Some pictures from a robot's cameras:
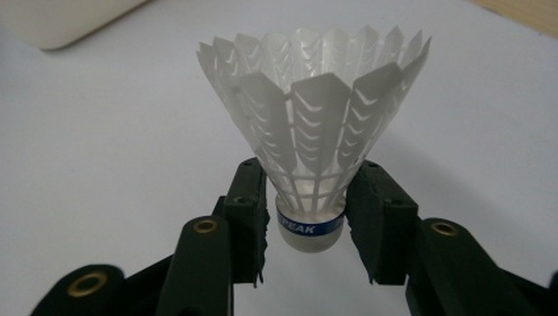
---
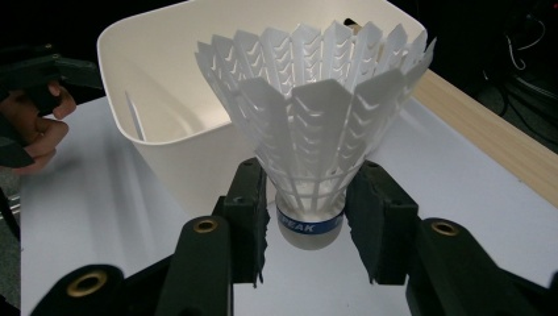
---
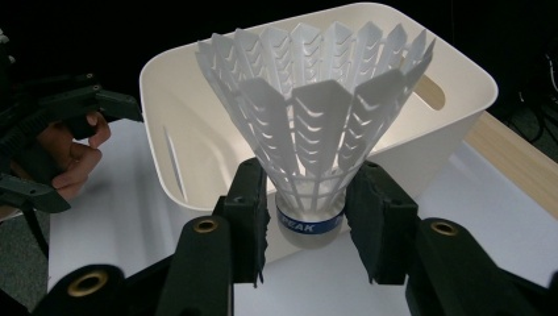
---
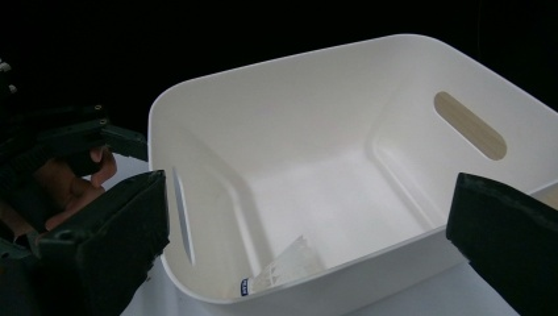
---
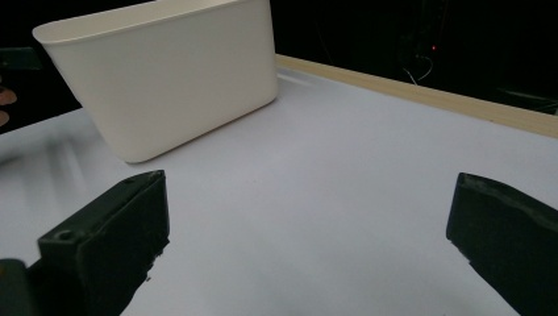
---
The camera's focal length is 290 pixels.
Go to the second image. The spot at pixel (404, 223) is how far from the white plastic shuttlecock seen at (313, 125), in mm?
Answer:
36 millimeters.
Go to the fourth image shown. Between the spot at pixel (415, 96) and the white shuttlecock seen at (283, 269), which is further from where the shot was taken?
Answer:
The spot at pixel (415, 96).
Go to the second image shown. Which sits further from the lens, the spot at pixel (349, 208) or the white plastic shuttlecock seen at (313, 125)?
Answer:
The spot at pixel (349, 208).
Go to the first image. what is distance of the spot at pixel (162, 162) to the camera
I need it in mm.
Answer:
218 millimeters.
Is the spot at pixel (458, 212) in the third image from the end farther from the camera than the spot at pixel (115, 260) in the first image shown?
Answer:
Yes.
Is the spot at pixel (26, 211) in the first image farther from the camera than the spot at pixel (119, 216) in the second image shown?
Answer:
No.
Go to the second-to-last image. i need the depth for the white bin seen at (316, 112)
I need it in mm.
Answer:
304 millimeters.
